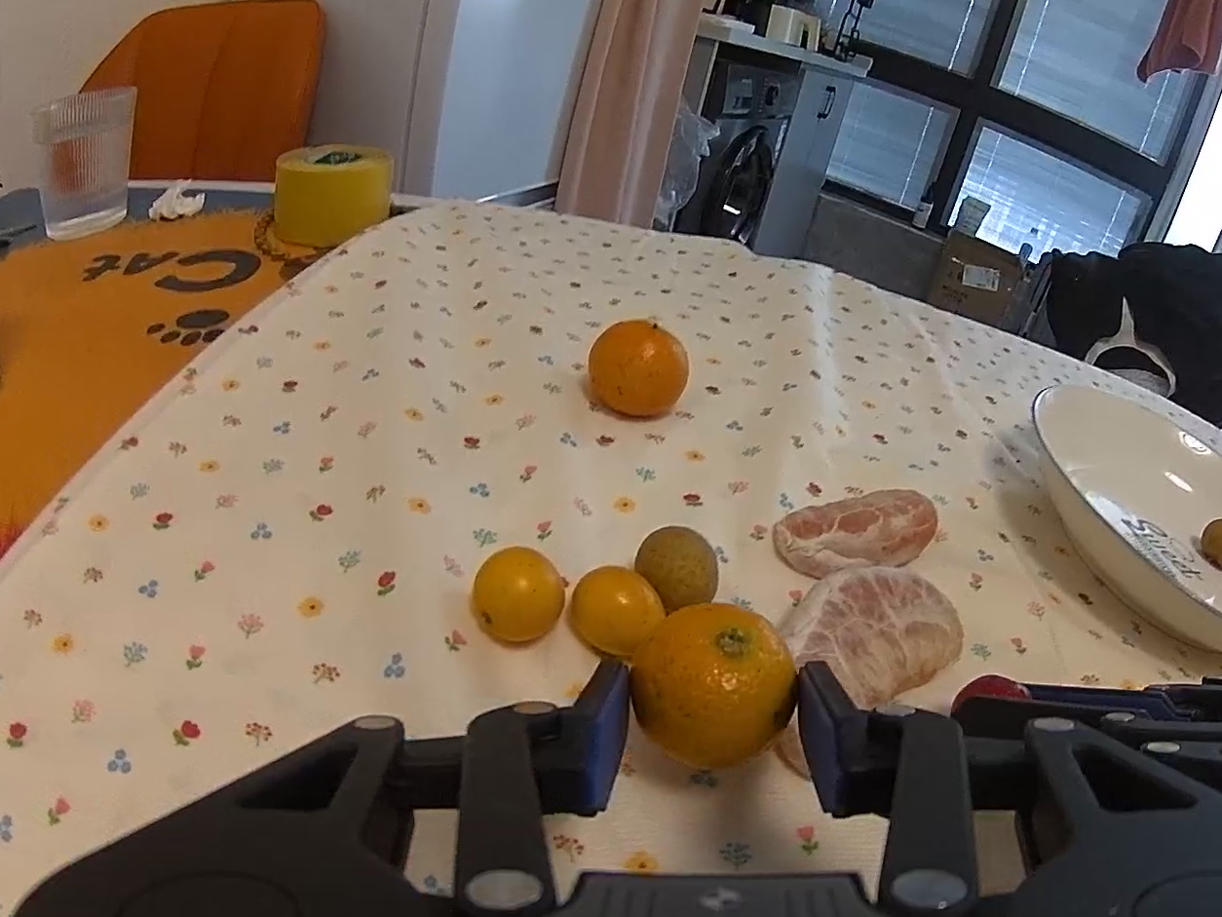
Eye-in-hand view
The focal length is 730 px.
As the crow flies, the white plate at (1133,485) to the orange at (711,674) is 13 in.
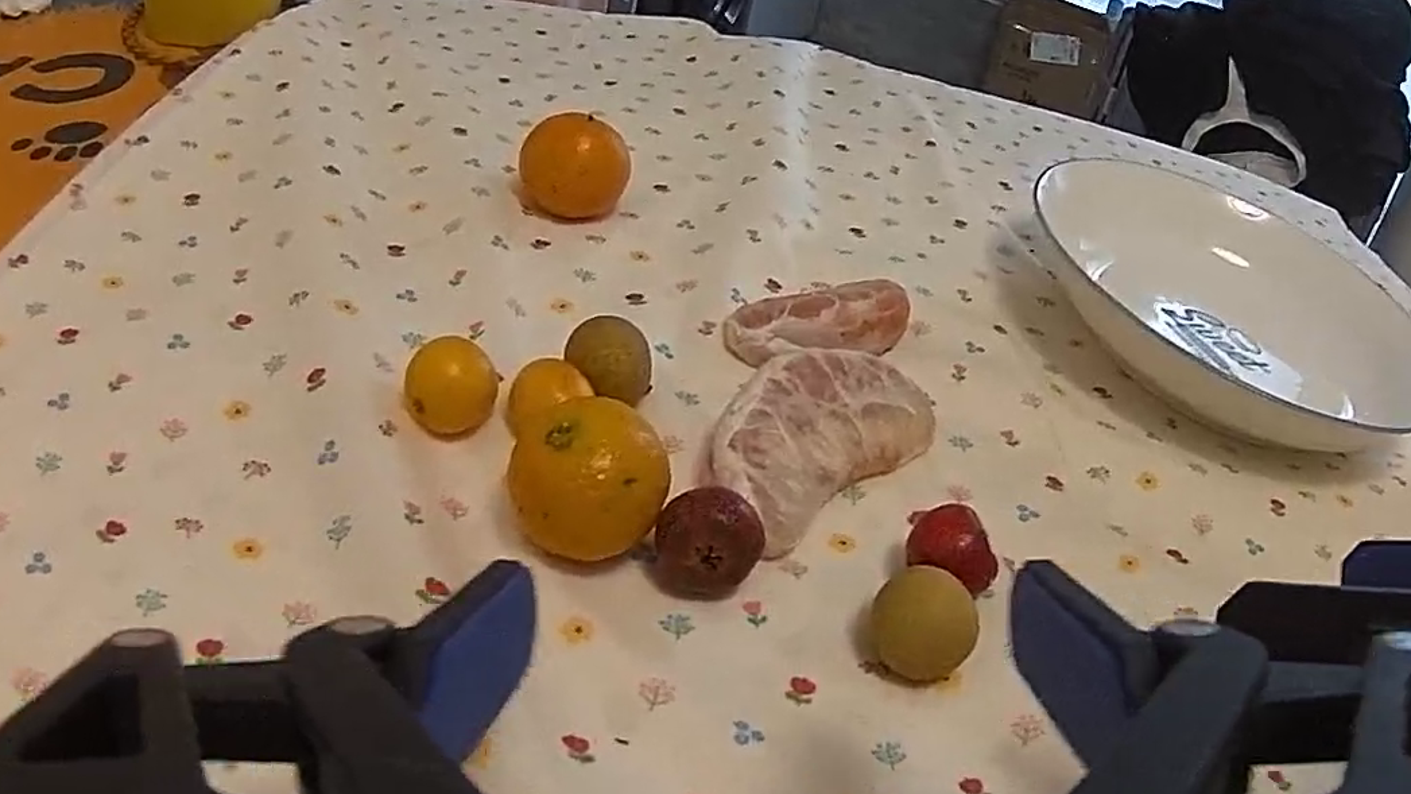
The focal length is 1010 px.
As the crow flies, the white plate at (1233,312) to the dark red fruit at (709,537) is 12 in.
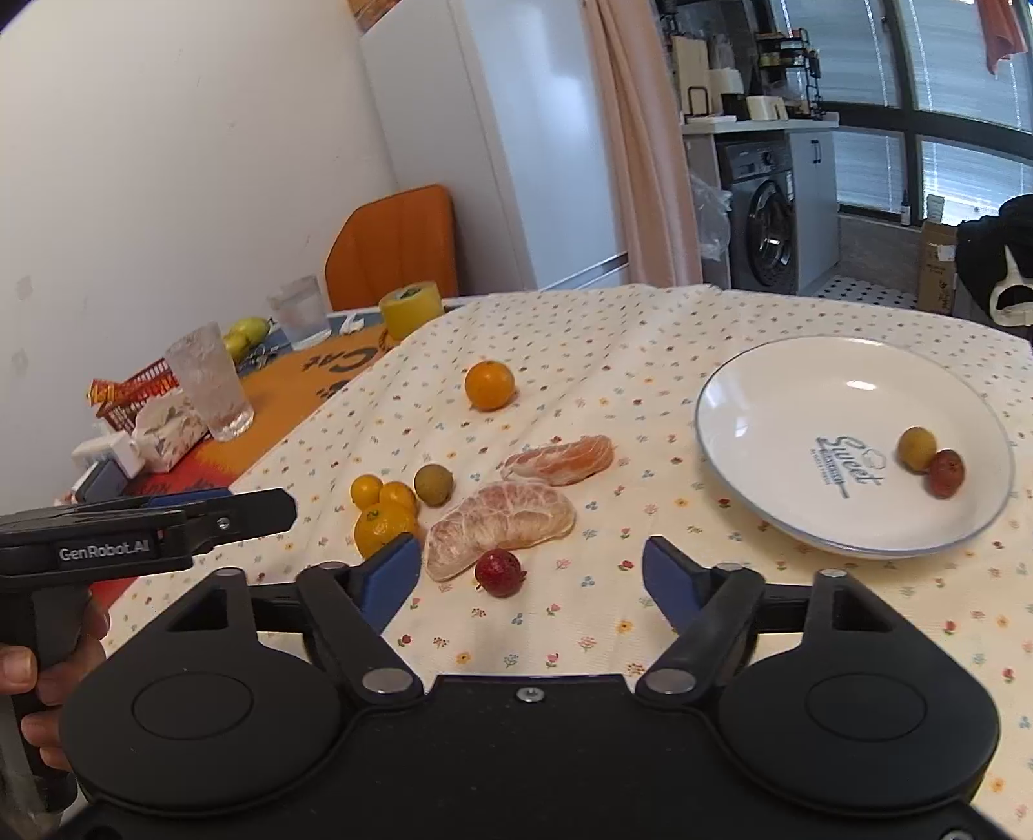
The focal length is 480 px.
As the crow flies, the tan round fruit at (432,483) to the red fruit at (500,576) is 4 in.
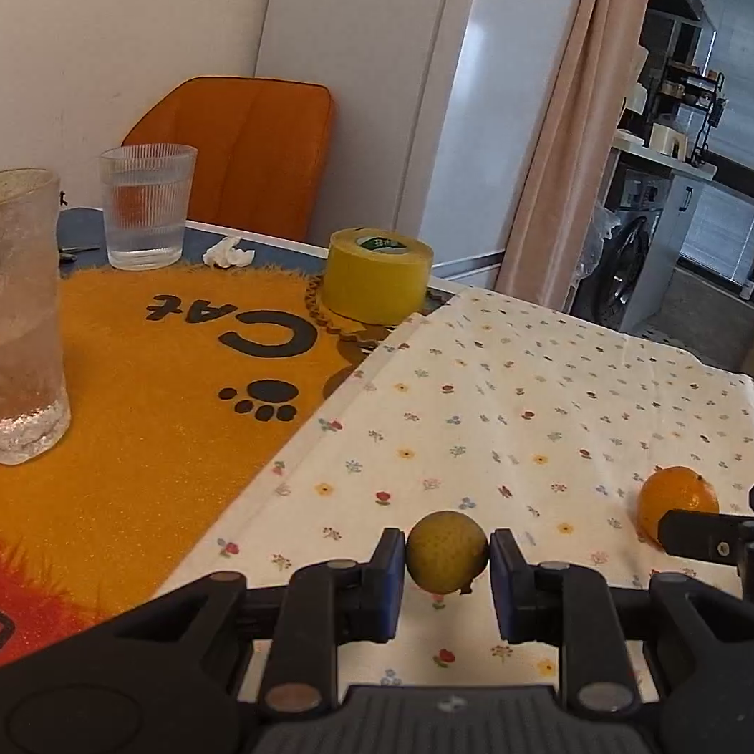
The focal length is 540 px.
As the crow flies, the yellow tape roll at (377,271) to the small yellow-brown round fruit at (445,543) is 10 in.
